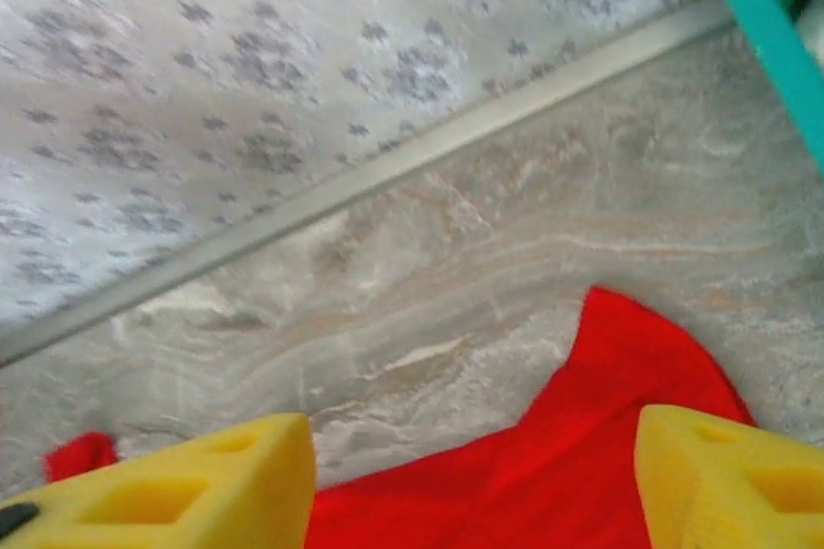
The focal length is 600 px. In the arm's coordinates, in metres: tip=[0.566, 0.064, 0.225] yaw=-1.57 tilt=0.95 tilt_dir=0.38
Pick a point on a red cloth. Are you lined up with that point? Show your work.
Red cloth: at (89, 450)
Going straight down, the gripper lands at: (687, 457)
Offset right in the image ~ -0.395 m
Offset up in the image ~ 0.013 m
Image right, in the arm's axes = (cos(yaw), sin(yaw)) = (cos(-1.57), sin(-1.57)) = (0.001, -1.000)
Image up, in the arm's axes = (-sin(yaw), cos(yaw)) = (1.000, 0.001)
Move = offset right * image right + offset up * image up = -0.395 * (0.001, -1.000) + 0.013 * (1.000, 0.001) = (0.013, 0.395) m
Goal = tip + move = (0.566, 0.064) + (0.013, 0.395) = (0.579, 0.459) m
Distance to move = sqrt(0.013**2 + 0.395**2) = 0.395 m
Lined up (within 0.02 m)? 0.395 >= 0.02, so no
